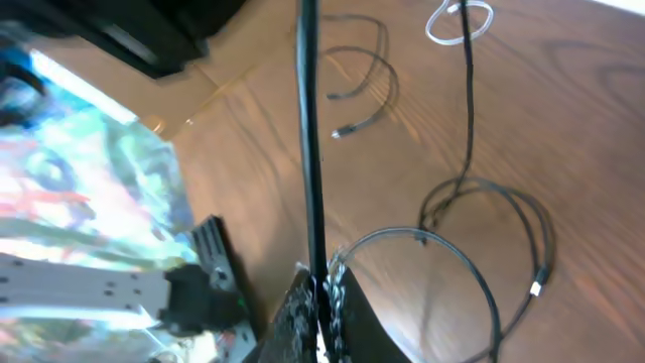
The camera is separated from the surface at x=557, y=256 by 39 centimetres.
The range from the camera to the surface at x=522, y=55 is 52 centimetres.
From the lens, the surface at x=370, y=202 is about 53 centimetres away.
